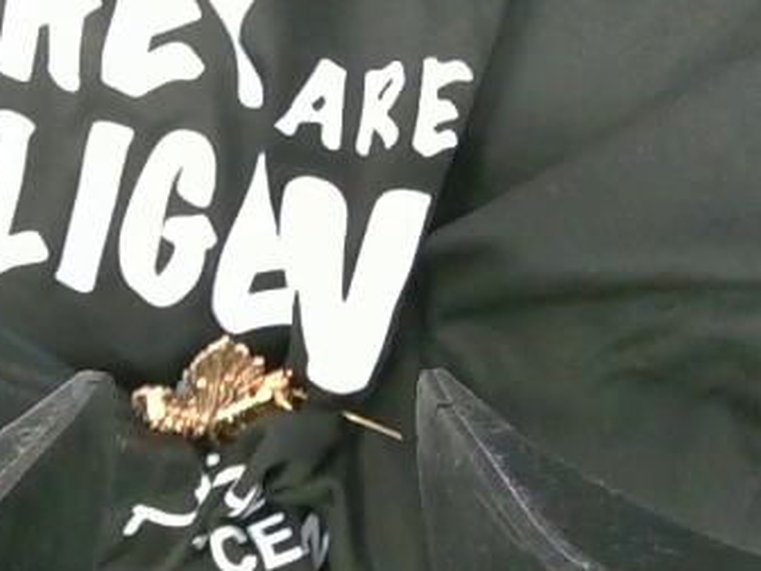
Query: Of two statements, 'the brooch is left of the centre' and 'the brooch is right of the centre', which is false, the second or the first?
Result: the second
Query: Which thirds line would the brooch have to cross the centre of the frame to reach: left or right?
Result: right
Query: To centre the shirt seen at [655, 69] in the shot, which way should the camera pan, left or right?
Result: right
